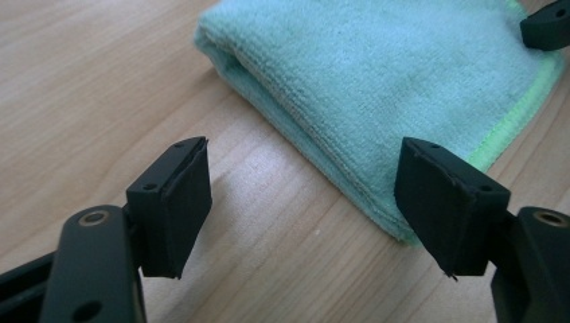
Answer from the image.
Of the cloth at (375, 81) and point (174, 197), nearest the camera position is point (174, 197).
